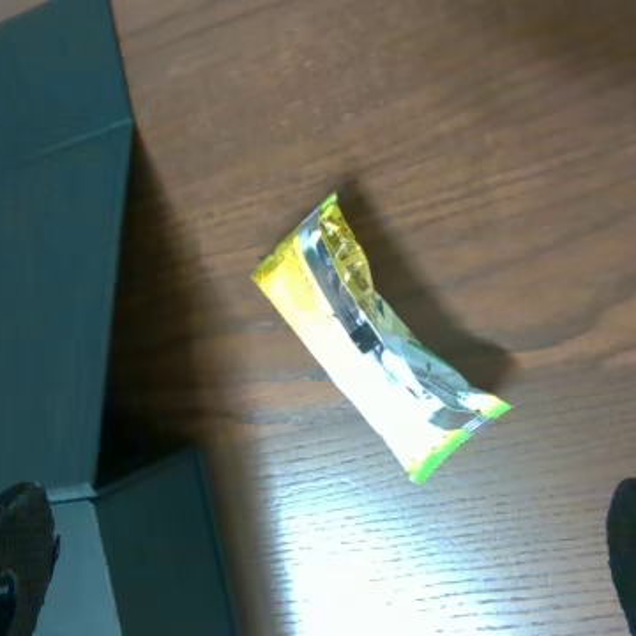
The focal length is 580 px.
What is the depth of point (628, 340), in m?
0.232
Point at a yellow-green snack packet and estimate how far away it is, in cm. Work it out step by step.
Location: (416, 398)
Opposite edges: (288, 235), (462, 444)
Size in the image = sqrt((462 - 288)^2 + (444 - 235)^2) = 272 px
Real size ≈ 11.2 cm
Distance from the camera = focal length * real size / size in the image = 580 * 11.2 / 272 = 23.9 cm
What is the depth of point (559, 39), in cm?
23.4
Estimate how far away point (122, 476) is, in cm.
24.2
